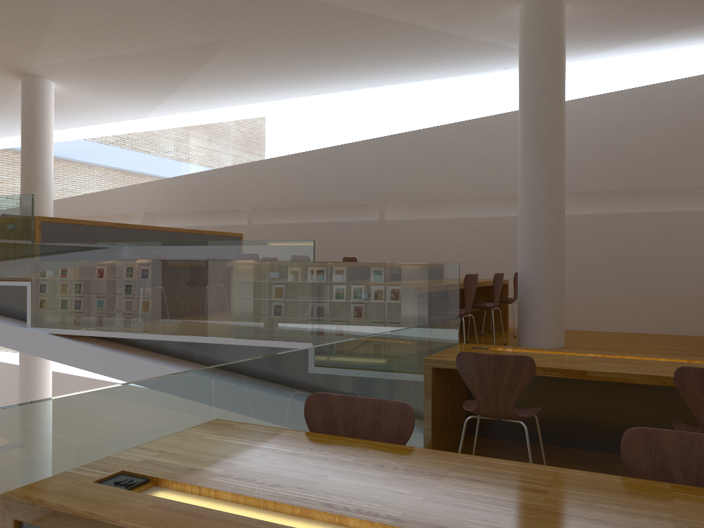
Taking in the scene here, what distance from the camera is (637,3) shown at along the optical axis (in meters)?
5.75

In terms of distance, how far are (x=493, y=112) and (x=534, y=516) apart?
23.5 ft

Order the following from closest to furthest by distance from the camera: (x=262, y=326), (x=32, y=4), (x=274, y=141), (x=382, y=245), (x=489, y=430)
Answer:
1. (x=489, y=430)
2. (x=262, y=326)
3. (x=32, y=4)
4. (x=382, y=245)
5. (x=274, y=141)

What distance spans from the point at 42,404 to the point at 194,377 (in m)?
0.53

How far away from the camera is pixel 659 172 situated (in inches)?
271

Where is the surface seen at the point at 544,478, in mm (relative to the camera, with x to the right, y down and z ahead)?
(466, 521, 1477)

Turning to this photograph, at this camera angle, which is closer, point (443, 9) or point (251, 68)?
point (443, 9)

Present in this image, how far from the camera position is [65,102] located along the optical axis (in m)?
9.75

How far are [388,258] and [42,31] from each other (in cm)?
507

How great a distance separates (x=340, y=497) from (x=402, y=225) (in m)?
7.00

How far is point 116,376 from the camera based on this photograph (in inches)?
203

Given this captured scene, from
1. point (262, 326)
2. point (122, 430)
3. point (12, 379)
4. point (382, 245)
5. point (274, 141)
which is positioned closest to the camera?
point (122, 430)

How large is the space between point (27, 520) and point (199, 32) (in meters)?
6.56

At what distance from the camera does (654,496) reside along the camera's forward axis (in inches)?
53.9

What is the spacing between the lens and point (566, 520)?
1233 millimetres

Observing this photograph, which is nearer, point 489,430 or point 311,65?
point 489,430

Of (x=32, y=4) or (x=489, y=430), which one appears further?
(x=32, y=4)

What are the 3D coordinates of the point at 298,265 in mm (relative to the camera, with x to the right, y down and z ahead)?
(-406, 13, 4584)

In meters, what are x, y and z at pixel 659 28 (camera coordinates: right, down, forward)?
(3.18, -2.43, 6.30)

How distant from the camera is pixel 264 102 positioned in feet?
30.5

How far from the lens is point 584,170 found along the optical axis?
7.23 meters

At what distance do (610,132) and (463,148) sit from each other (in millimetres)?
1761

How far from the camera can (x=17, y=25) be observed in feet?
23.4
